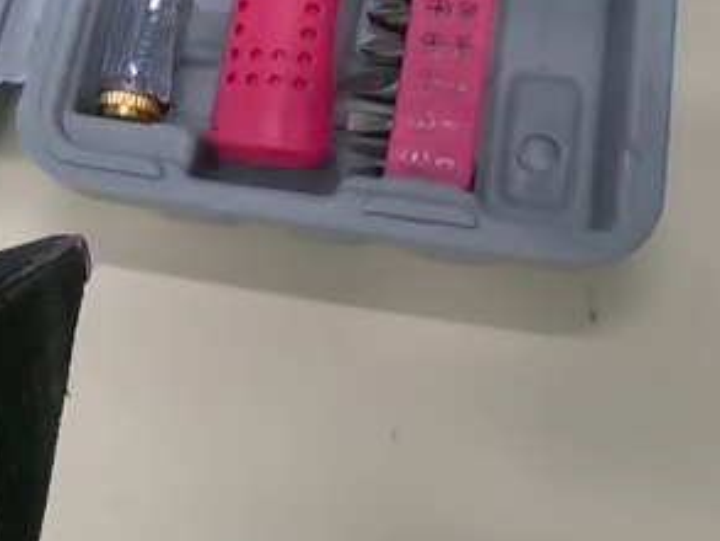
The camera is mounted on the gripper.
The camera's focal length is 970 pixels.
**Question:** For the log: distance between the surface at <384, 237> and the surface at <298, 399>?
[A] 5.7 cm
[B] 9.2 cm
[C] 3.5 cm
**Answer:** [C]

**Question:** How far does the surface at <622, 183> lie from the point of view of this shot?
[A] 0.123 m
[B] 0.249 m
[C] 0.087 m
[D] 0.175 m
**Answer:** [D]

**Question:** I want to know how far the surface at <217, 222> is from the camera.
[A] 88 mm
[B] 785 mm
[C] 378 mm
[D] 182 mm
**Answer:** [D]

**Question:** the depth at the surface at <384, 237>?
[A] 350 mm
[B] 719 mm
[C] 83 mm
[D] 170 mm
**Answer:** [D]

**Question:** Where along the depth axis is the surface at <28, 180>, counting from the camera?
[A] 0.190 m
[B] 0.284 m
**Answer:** [A]

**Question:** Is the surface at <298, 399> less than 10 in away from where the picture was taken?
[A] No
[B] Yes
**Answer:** [B]

